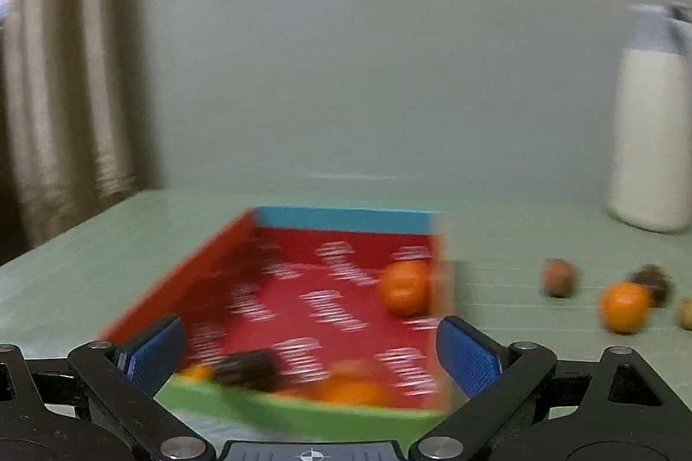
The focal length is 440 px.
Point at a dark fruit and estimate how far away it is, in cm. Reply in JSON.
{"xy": [248, 367], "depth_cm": 20.8}
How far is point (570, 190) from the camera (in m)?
0.538
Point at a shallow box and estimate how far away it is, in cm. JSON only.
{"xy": [218, 255], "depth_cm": 33.3}
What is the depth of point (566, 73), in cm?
49.7
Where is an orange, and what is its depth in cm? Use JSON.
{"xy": [405, 287], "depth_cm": 30.1}
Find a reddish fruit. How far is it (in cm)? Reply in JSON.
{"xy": [557, 278], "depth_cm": 30.5}
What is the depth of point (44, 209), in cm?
64.9
